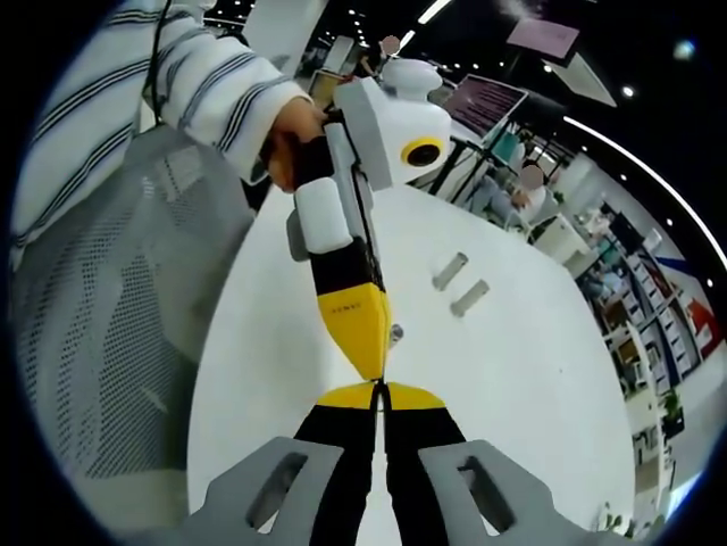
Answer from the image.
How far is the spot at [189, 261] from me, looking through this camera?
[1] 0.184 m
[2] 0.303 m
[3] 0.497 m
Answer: [1]
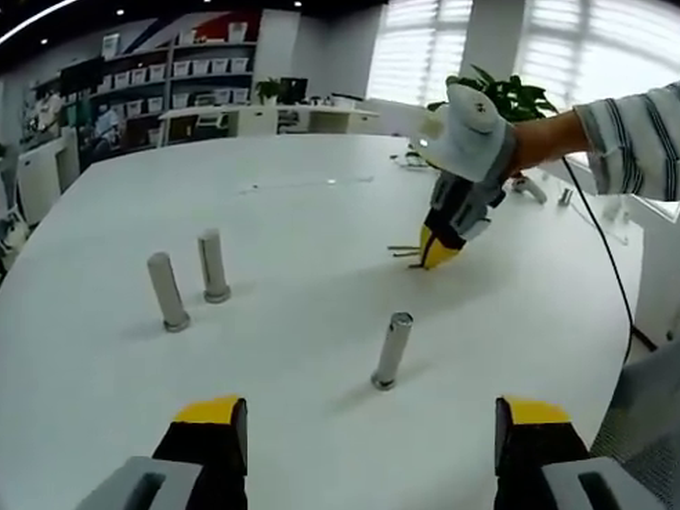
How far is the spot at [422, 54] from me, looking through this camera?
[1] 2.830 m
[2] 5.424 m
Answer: [1]
